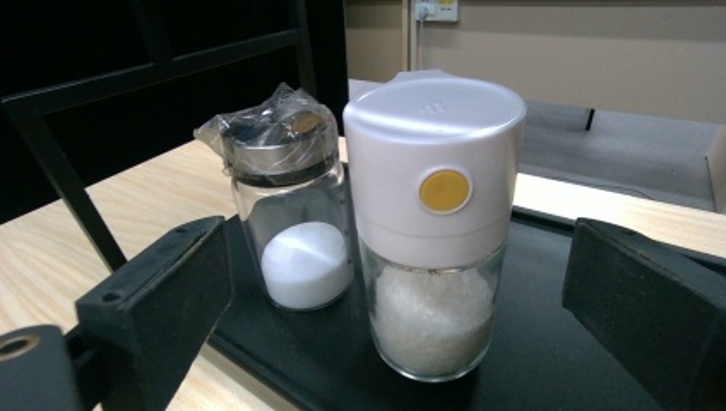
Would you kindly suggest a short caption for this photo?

Two seasoning jars before a gripper

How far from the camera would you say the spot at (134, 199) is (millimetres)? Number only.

364

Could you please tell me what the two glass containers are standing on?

A dark tray

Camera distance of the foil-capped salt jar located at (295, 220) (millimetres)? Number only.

182

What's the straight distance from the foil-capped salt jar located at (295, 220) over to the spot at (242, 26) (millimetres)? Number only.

1160

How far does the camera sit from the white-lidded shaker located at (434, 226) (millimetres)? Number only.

117

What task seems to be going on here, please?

A gripper with open jaws appears to be reaching for one of the containers in front of it.

